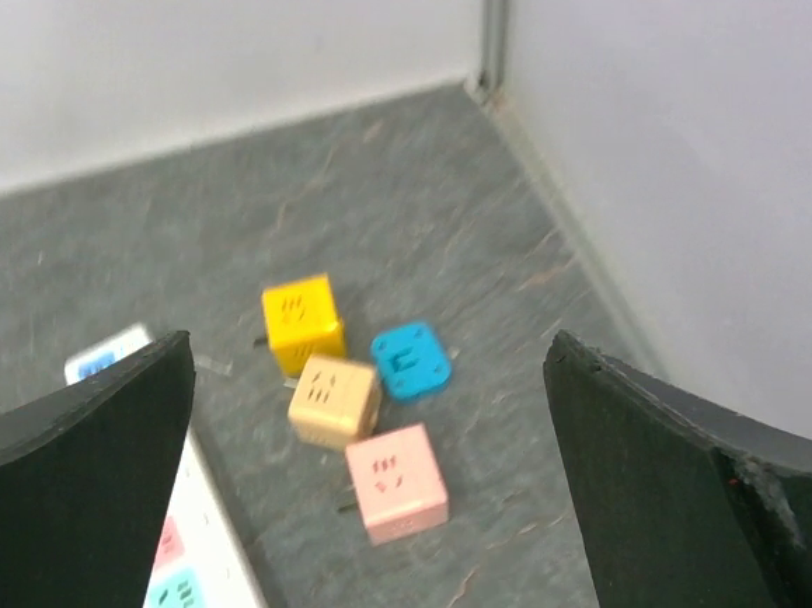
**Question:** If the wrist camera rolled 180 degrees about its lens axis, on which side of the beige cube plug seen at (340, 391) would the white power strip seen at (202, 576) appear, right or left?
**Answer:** right

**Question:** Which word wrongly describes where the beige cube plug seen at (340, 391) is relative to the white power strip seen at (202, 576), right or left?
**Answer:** left

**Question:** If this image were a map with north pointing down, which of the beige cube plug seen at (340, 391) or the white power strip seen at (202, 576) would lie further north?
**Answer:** the white power strip

